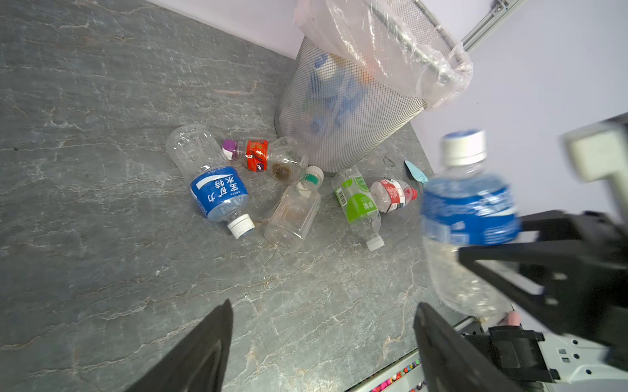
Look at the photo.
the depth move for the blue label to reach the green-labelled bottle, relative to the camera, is farther
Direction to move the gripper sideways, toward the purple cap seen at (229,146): left.
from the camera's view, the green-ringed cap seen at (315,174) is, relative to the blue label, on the right.
